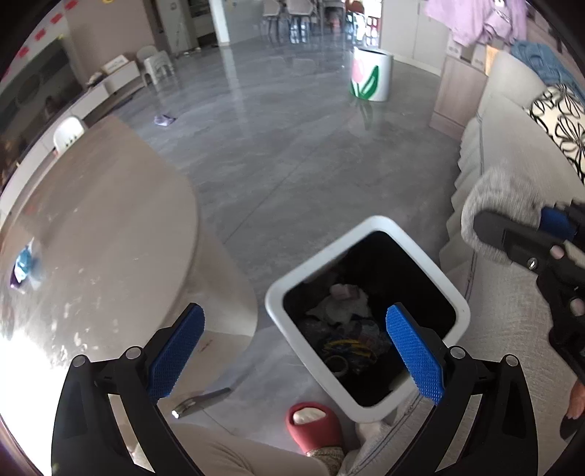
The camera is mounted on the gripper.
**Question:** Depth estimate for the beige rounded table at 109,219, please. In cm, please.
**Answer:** About 16.9 centimetres.

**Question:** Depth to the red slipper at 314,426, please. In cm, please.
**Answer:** About 35.8 centimetres.

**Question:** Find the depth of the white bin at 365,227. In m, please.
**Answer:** About 0.288 metres.

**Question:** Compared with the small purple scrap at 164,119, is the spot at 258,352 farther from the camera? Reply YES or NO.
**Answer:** NO.

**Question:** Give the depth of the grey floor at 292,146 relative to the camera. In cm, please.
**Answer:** About 80.9 centimetres.

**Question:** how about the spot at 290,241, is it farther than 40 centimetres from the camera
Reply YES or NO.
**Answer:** YES.

